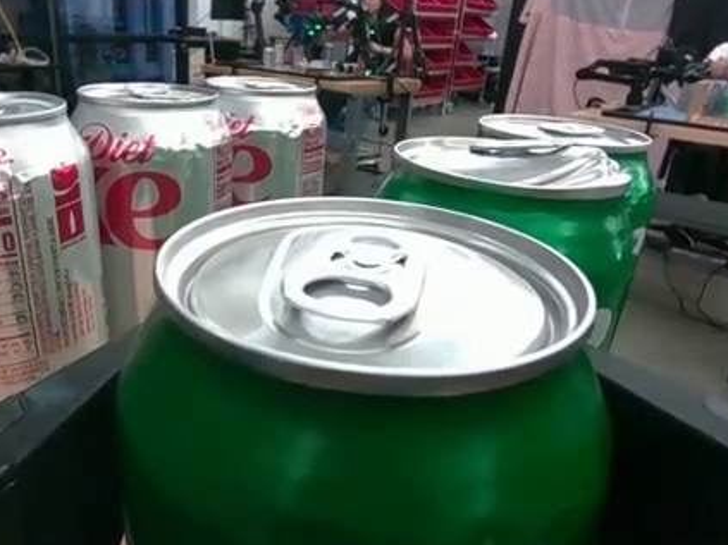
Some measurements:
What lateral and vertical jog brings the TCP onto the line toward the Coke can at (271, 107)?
2.3 centimetres left; 3.1 centimetres up
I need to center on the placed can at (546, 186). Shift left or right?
right
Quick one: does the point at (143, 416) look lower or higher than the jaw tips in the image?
lower
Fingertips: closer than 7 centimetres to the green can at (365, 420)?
yes
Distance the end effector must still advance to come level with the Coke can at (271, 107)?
15.8 centimetres
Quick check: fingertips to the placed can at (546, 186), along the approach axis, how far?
1.9 centimetres
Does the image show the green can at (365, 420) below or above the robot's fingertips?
below
